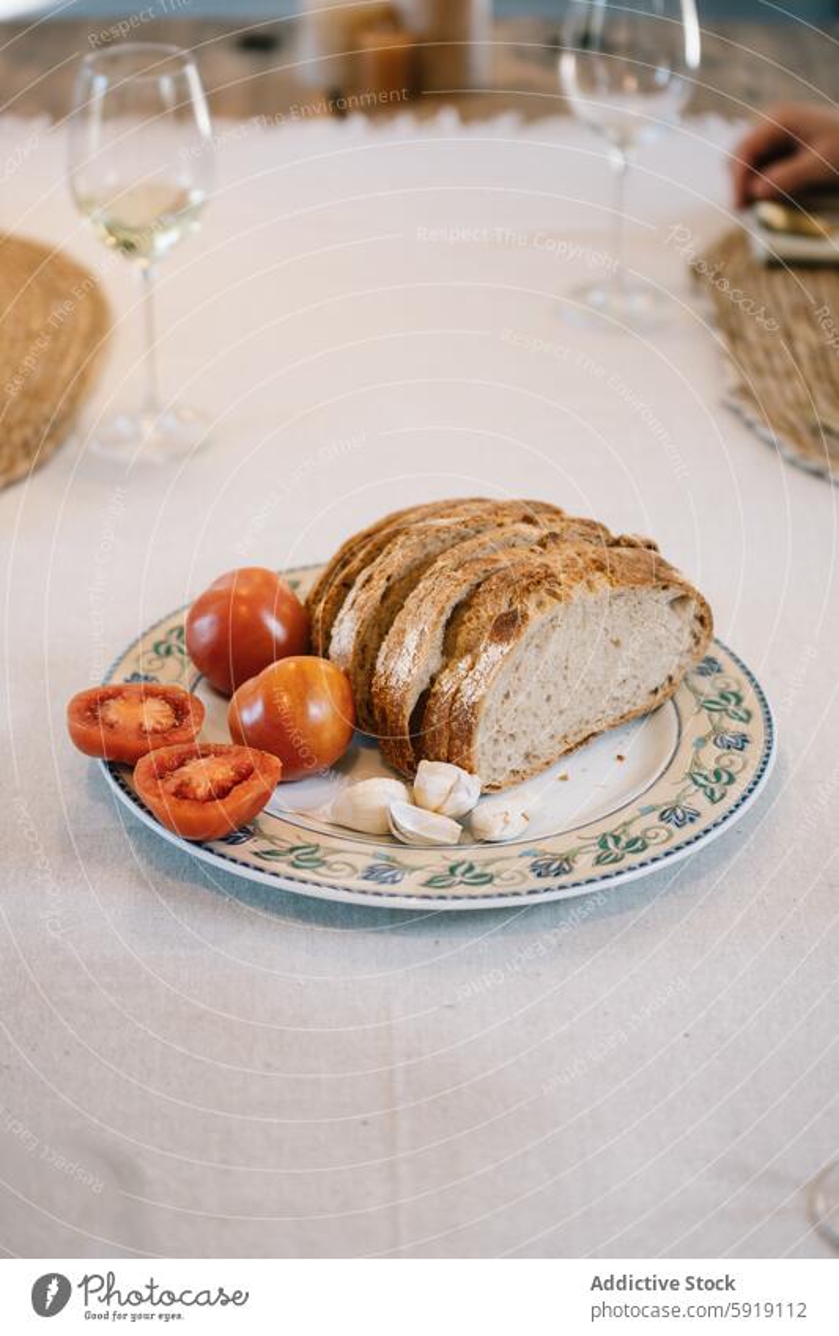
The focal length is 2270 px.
Q: Let's figure out how wide the wine glass at pixel (142,200) is.
a) 0.126 m b) 0.216 m c) 0.073 m d) 0.043 m
A: c
Q: Roughly how long would you say the halved tomato at pixel (206,787) is?
a) 0.081 m b) 0.056 m c) 0.039 m
A: b
Q: Can you estimate how wide the whole red tomato at pixel (296,715) actually is?
a) 0.053 m b) 0.023 m c) 0.015 m d) 0.035 m
A: a
Q: Nearer to camera: the wine glass at pixel (142,200), or the whole red tomato at pixel (296,715)?
a) the whole red tomato b) the wine glass
A: a
Q: Find the depth of the halved tomato at pixel (206,787).
a) 0.117 m b) 0.896 m c) 0.231 m d) 0.455 m
A: b
Q: depth from camera for the bread slice at pixel (559,658)
a) 0.675 m b) 0.960 m
A: b
Q: The wine glass at pixel (142,200) — how long is it?
a) 0.164 m b) 0.113 m c) 0.342 m d) 0.236 m
A: d
